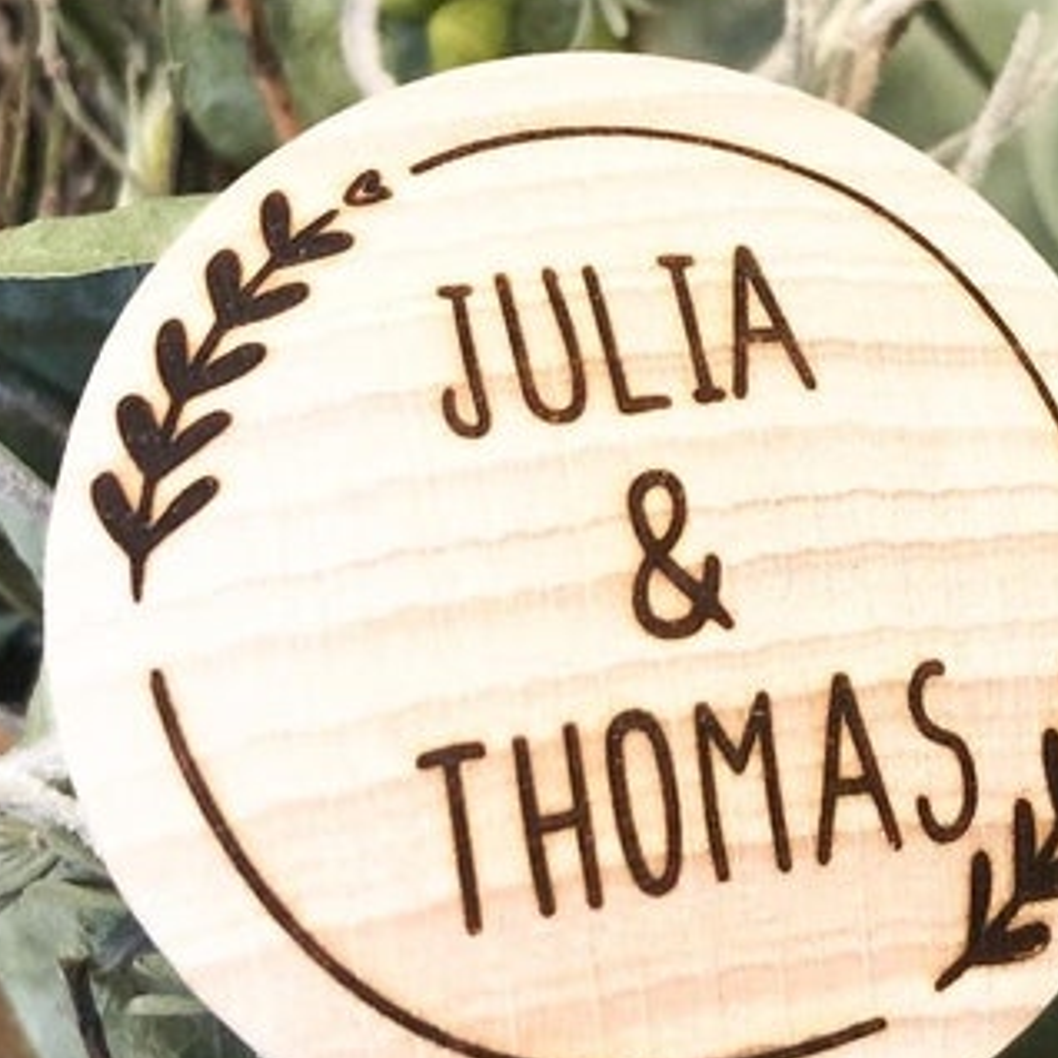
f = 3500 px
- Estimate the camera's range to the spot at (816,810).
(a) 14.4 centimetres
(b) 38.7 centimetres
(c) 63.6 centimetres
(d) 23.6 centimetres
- (a) 14.4 centimetres
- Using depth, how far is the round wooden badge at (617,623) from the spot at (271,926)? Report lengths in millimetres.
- 18 millimetres.
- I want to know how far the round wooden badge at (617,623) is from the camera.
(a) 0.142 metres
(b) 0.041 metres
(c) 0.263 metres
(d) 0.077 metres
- (a) 0.142 metres
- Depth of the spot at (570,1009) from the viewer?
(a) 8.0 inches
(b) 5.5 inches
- (b) 5.5 inches
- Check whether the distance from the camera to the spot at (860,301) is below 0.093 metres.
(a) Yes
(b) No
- (b) No
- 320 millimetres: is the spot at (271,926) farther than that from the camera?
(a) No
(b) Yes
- (a) No
